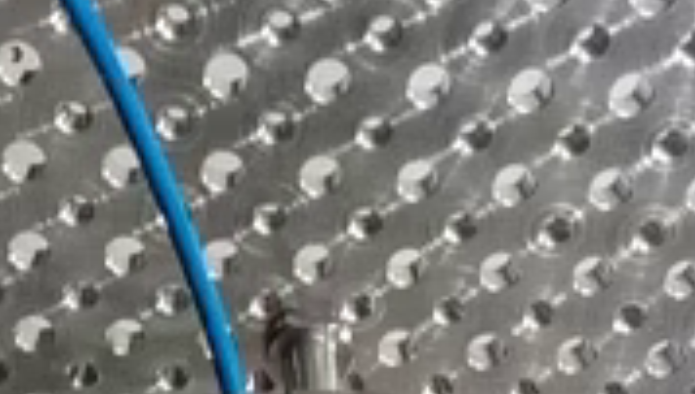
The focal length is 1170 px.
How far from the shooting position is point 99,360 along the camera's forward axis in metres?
0.262

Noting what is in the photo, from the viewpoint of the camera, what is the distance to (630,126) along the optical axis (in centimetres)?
25.0

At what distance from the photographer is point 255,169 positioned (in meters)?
0.247

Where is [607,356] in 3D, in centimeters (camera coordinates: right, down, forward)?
(6.0, 3.7, 27.2)

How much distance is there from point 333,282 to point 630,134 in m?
0.070

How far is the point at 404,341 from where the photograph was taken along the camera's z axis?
26.8 centimetres

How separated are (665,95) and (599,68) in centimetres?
1.6

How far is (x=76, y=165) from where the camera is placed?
244mm

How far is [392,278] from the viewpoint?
0.260 m

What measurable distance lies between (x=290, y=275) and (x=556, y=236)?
5.9 centimetres

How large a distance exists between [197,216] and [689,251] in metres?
0.108

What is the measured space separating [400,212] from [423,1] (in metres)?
0.045

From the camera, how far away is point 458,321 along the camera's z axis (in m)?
0.265

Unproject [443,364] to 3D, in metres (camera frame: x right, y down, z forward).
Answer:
(0.022, 0.039, 0.269)

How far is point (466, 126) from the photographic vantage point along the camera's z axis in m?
0.248

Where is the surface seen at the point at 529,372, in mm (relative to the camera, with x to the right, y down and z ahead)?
(42, 41, 272)

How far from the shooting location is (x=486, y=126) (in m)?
0.248
